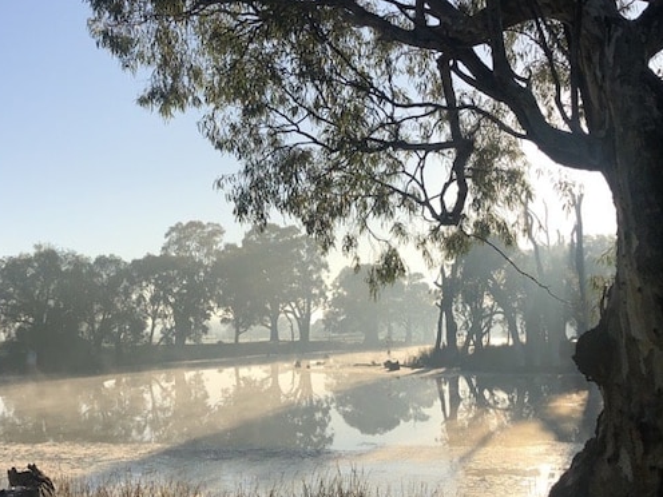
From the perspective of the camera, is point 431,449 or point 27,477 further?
point 431,449

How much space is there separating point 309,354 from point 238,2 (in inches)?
1912

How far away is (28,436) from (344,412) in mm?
8370

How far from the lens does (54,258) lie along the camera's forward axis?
125 ft

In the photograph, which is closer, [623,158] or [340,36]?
[623,158]

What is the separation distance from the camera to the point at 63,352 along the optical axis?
37.2 m

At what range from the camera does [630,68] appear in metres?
4.07

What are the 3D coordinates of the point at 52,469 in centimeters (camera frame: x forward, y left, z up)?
(1277, 461, -366)

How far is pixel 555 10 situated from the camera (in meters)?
4.81

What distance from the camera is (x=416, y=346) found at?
65.9 metres

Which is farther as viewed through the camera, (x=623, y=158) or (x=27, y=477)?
(x=27, y=477)

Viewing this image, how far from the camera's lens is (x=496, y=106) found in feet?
26.2

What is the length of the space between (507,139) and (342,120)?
2109mm

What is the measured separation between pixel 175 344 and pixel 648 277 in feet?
150

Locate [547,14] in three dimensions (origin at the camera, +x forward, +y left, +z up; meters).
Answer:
(5.09, -1.39, 1.51)

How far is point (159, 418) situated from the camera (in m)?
20.5

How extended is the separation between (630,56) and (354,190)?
345cm

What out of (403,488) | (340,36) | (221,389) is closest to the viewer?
(340,36)

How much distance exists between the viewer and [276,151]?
7.18 m

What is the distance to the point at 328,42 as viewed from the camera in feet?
20.5

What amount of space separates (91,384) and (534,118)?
29968mm

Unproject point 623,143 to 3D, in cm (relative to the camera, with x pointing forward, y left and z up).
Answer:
(393, -144, 52)

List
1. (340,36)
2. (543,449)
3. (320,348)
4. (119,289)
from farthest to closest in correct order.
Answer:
1. (320,348)
2. (119,289)
3. (543,449)
4. (340,36)
